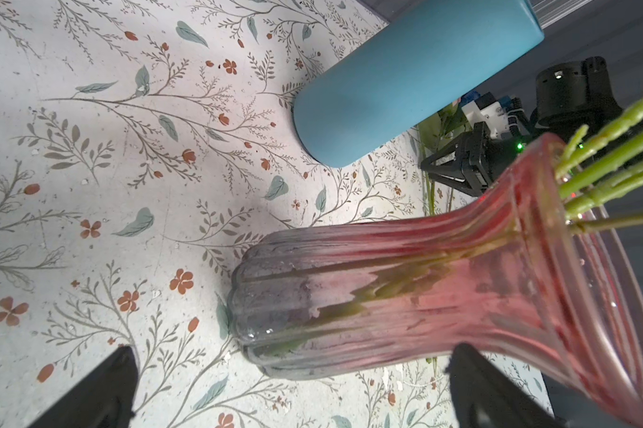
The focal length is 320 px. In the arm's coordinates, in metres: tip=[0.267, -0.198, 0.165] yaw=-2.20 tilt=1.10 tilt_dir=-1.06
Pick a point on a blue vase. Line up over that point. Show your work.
Blue vase: at (473, 28)
Where the gripper would land: (141, 357)
Gap right in the image ≈ 0.131 m
Gap up in the image ≈ 0.196 m
Image right, in the arm's axes = (cos(yaw), sin(yaw)) = (cos(-2.20), sin(-2.20)) = (-0.589, -0.808)
Image up, in the arm's axes = (-sin(yaw), cos(yaw)) = (0.808, -0.589)
Move = gap right · image right + gap up · image up = 0.131 · (-0.589, -0.808) + 0.196 · (0.808, -0.589) = (0.081, -0.221) m
Target = tip + move = (0.267, -0.198) + (0.081, -0.221) = (0.348, -0.419) m
Distance to move = √(0.081² + (-0.221)²) = 0.235 m
Already lined up (within 0.02 m)? 0.235 ≥ 0.02, so no
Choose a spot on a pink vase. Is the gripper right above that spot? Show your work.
Pink vase: at (350, 297)
Where the gripper would land: (141, 357)
Gap right in the image ≈ 0.069 m
Gap up in the image ≈ 0.028 m
Image right, in the arm's axes = (cos(yaw), sin(yaw)) = (cos(-2.20), sin(-2.20)) = (-0.589, -0.808)
Image up, in the arm's axes = (-sin(yaw), cos(yaw)) = (0.808, -0.589)
Move = gap right · image right + gap up · image up = 0.069 · (-0.589, -0.808) + 0.028 · (0.808, -0.589) = (-0.018, -0.072) m
Target = tip + move = (0.267, -0.198) + (-0.018, -0.072) = (0.249, -0.270) m
Distance to move = √((-0.018)² + (-0.072)²) = 0.074 m
Lined up (within 0.02 m)? 0.074 ≥ 0.02, so no
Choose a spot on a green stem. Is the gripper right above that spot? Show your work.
Green stem: at (580, 181)
Where the gripper would land: (141, 357)
Gap right in the image ≈ 0.094 m
Gap up in the image ≈ 0.060 m
Image right, in the arm's axes = (cos(yaw), sin(yaw)) = (cos(-2.20), sin(-2.20)) = (-0.589, -0.808)
Image up, in the arm's axes = (-sin(yaw), cos(yaw)) = (0.808, -0.589)
Move = gap right · image right + gap up · image up = 0.094 · (-0.589, -0.808) + 0.060 · (0.808, -0.589) = (-0.007, -0.111) m
Target = tip + move = (0.267, -0.198) + (-0.007, -0.111) = (0.260, -0.309) m
Distance to move = √((-0.007)² + (-0.111)²) = 0.111 m
Lined up (within 0.02 m)? 0.111 ≥ 0.02, so no
